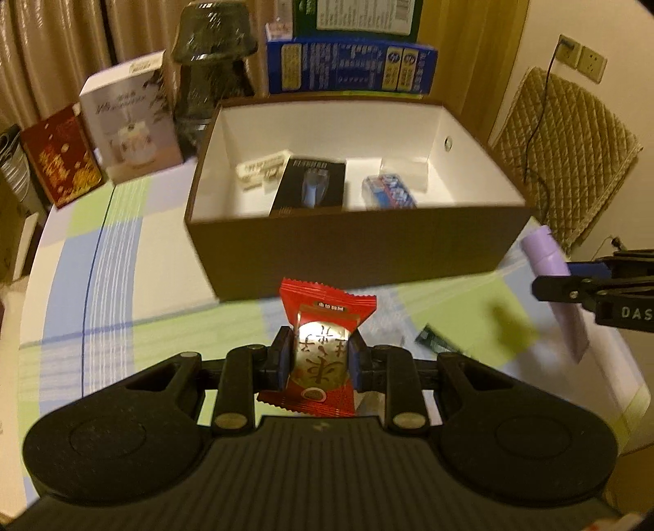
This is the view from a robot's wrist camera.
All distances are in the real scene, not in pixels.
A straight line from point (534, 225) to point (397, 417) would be 490 mm long.
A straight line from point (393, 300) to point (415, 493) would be 286 mm long.
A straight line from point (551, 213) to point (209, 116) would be 889 mm long.
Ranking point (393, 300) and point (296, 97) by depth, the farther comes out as point (296, 97).
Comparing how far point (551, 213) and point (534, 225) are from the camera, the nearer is point (534, 225).
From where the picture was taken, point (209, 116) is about 386 mm away.
